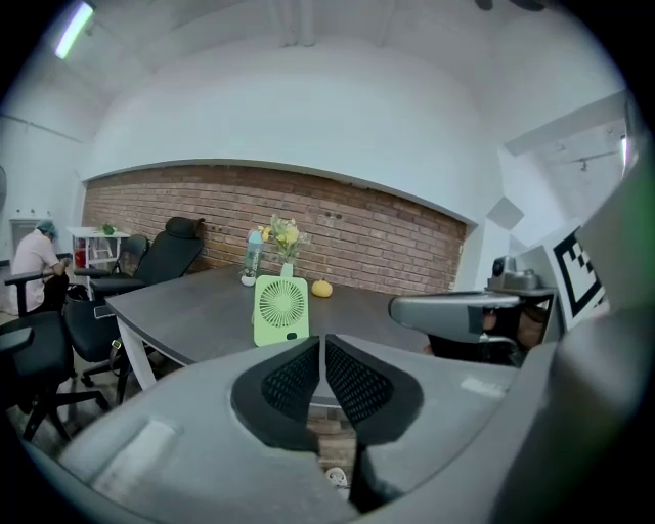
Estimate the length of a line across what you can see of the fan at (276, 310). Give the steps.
Actual span ≈ 13.4 cm
Endpoints: (252, 311), (308, 309)
Span in the image = sqrt((308 - 252)^2 + (311 - 309)^2) = 56 px
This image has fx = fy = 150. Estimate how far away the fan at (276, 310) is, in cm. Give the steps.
Distance = focal length * actual span / span in the image = 150 * 13.4 / 56 = 35.9 cm
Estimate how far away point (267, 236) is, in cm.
69.6
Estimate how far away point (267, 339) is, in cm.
31.1
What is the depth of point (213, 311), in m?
0.384
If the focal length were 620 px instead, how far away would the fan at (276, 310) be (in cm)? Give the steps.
Distance = focal length * actual span / span in the image = 620 * 13.4 / 56 = 148.4 cm
